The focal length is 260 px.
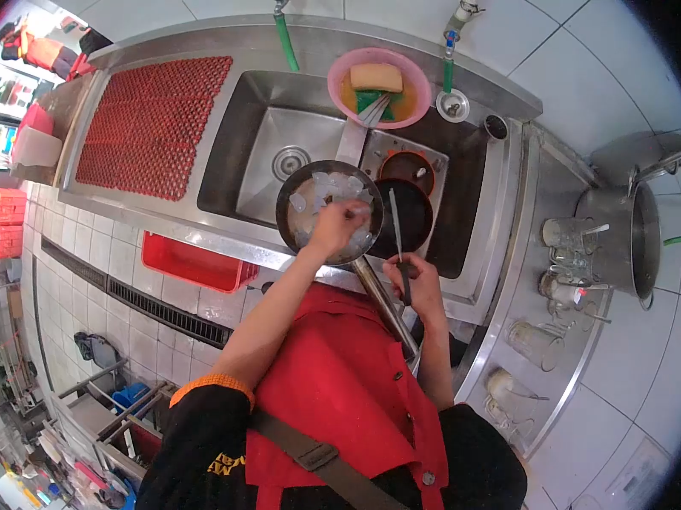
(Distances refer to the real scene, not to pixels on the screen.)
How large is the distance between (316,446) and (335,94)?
582 millimetres

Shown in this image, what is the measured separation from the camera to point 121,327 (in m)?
1.445

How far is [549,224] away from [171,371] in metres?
2.216

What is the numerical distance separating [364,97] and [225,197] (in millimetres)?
484

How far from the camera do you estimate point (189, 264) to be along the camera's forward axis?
1.102m

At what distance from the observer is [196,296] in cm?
142.7

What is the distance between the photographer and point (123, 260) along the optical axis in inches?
54.07

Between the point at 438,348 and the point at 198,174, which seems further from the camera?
the point at 198,174

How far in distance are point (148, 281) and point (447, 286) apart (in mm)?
1762

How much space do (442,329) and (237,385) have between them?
0.317 m

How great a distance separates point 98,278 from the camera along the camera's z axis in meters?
1.407

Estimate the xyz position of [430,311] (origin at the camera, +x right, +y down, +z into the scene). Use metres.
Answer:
(0.144, 0.088, 0.393)

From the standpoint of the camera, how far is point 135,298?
4.752ft

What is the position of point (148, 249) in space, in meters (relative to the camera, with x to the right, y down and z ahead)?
(-1.001, -0.037, 1.101)

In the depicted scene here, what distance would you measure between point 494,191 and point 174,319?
6.049ft

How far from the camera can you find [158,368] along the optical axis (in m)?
1.454

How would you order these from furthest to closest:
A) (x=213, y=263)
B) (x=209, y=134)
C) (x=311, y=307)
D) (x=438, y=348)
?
(x=213, y=263), (x=209, y=134), (x=311, y=307), (x=438, y=348)

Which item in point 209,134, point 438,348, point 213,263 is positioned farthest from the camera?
point 213,263

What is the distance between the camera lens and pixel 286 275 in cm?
38.5

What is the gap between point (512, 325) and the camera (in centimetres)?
55.8

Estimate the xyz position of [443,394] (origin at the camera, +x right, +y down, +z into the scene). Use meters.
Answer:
(0.186, 0.241, 0.387)

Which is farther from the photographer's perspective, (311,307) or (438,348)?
(311,307)
